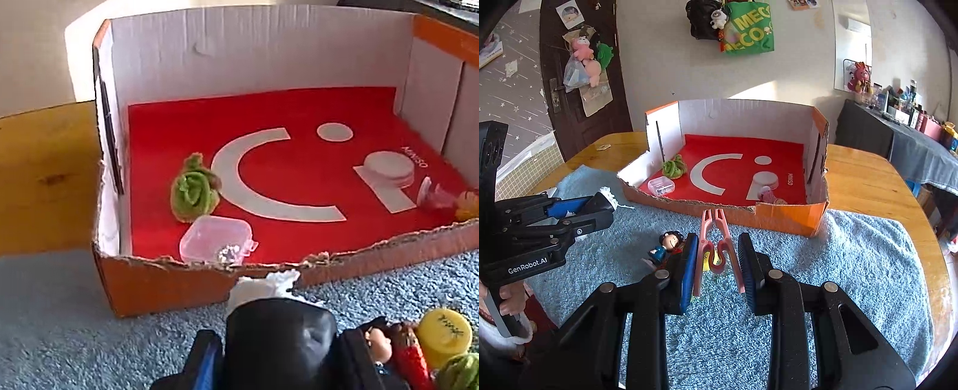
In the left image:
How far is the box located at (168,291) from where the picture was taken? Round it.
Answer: 20 centimeters
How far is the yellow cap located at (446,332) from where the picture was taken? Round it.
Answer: 18 centimeters
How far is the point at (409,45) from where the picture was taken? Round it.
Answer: 37 centimeters
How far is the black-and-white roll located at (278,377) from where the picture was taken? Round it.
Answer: 10 centimeters
